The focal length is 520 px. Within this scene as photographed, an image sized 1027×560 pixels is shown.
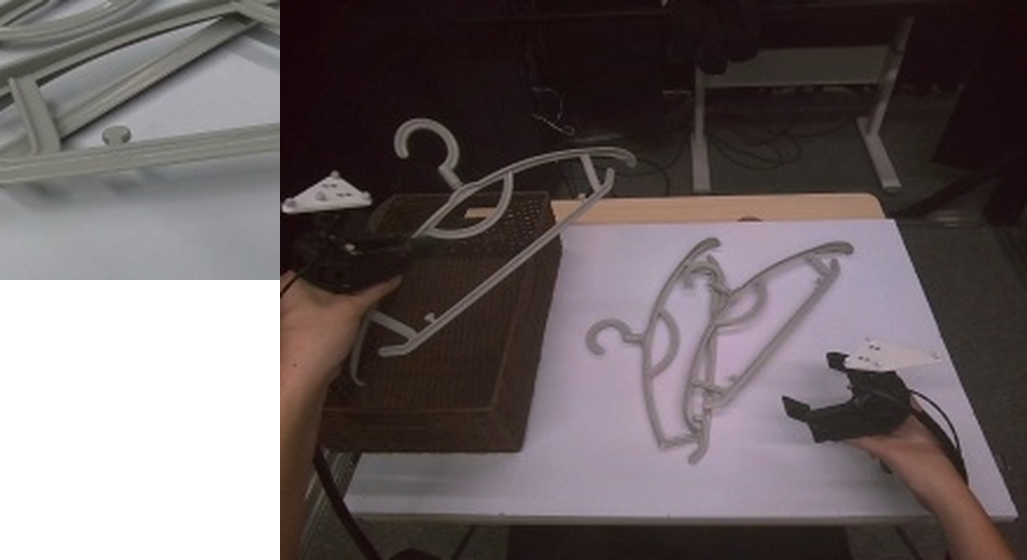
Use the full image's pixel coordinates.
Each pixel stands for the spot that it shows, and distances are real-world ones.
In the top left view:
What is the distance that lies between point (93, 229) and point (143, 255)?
2.1 cm

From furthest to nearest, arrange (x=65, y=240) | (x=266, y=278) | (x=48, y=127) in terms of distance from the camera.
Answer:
(x=48, y=127)
(x=65, y=240)
(x=266, y=278)

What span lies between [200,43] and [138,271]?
11.3cm

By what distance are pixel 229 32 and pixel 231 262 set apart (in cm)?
11.6

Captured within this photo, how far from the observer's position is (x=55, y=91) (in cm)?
23.8

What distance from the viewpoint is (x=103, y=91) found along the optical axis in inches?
8.75

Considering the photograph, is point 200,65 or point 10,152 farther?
point 200,65

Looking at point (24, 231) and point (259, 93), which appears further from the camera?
point (259, 93)

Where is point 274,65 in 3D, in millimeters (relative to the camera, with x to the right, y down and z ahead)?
(60, -33, 229)

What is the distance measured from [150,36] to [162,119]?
0.148 ft

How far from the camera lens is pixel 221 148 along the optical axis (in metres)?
0.18

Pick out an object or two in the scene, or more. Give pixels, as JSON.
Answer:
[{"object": "hangers", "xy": [276, 138]}]

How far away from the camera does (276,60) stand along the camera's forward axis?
0.757 feet

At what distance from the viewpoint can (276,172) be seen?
0.607ft

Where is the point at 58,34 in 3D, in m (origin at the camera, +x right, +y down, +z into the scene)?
(-0.039, -0.051, 0.259)

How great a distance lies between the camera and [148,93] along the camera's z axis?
0.744 ft

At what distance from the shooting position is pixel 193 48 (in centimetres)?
23.1

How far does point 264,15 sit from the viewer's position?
8.85 inches
